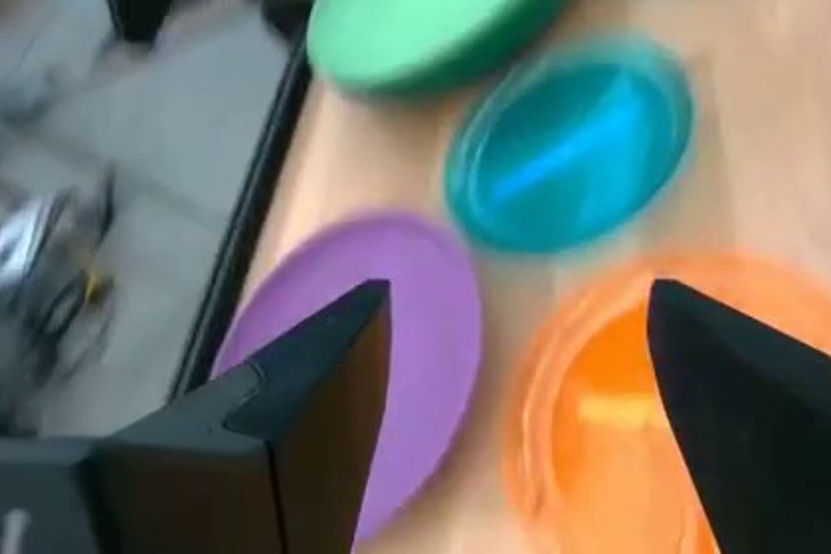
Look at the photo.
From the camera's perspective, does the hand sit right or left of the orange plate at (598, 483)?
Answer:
left
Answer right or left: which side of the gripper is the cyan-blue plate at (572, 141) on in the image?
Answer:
right
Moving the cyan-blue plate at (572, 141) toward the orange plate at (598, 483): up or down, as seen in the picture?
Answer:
down
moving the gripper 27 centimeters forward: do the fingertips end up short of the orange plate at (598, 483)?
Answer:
No
